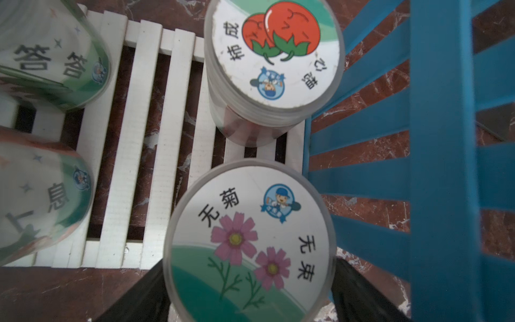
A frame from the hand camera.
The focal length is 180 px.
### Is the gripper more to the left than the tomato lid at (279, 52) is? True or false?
true

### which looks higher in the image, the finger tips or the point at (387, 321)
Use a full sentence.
In the image, the finger tips appear higher than the point at (387, 321).

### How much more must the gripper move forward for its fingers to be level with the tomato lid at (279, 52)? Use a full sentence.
Along the gripper's pointing direction, the tomato lid at (279, 52) lies ahead of the fingertips by 54 mm.

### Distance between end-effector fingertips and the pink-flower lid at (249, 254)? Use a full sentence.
The pink-flower lid at (249, 254) is located 16 mm from the end effector's fingertips.

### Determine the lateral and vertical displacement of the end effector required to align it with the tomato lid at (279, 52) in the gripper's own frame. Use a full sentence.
The sideways and vertical offset from the gripper's axis to the tomato lid at (279, 52) is 15 mm right and 94 mm up.

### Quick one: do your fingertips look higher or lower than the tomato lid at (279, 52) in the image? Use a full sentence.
In the image, the fingertips appear lower than the tomato lid at (279, 52).

